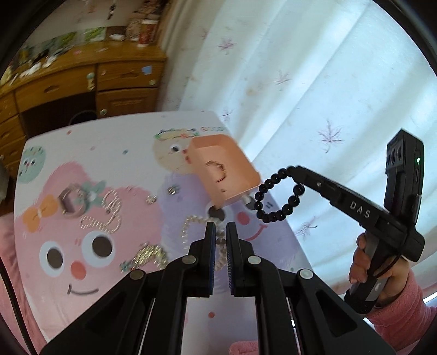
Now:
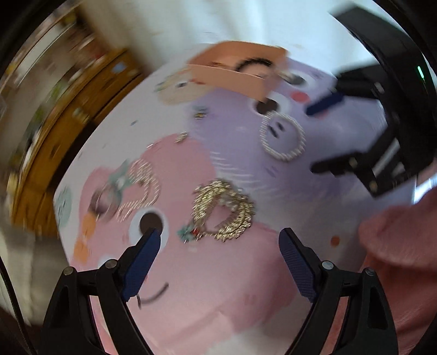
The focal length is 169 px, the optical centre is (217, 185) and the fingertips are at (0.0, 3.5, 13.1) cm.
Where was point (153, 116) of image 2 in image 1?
[142, 161]
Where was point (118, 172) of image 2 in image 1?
[94, 187]
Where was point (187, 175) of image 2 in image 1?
[142, 230]
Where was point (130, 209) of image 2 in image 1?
[91, 224]
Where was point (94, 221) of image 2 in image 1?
[57, 207]
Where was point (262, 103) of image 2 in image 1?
[214, 208]
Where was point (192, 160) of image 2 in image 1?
[150, 223]
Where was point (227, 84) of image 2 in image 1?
[203, 180]
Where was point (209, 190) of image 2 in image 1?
[151, 249]
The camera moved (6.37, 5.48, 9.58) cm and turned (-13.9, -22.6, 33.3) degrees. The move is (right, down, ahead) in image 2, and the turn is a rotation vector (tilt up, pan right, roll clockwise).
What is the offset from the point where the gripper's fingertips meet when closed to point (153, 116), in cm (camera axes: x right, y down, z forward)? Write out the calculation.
In image 1: (142, 161)
Lens distortion: large, but it mostly cancels out here
Corrected for the turn = (142, 161) rotated by (13.9, 22.6, -33.3) degrees = (197, 149)
Parallax in x = 197 - 153 = 44 px
Pixels from centre = 197 - 217 = -20 px
Depth = (focal length · move right - pixels from centre · move ahead) / parallax = (169 · 6.37 - (-20) · 9.58) / 44 = (1076.53 - (-191.6)) / 44 = 1268.13 / 44 = 28.8 cm
Right of the camera ≈ -12.4 cm
Down from the camera ≈ -13.2 cm
From the fingertips = (right, down, depth) - fingertips = (-12.4, -13.2, 28.8) - (0.0, 3.5, 13.1) = (-12.4, -16.7, 15.7) cm
Is that point where the fingertips would close? no
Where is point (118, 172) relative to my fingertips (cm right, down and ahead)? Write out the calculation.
In image 1: (94, 187)
Lens distortion: too large to triangulate
Depth ≈ 25.7 cm
Right of the camera ≈ -17.2 cm
Down from the camera ≈ -2.2 cm
From the fingertips = (right, down, depth) - fingertips = (-17.2, -2.2, 25.7) - (0.0, 3.5, 13.1) = (-17.2, -5.7, 12.6) cm
Is that point where the fingertips would close? no
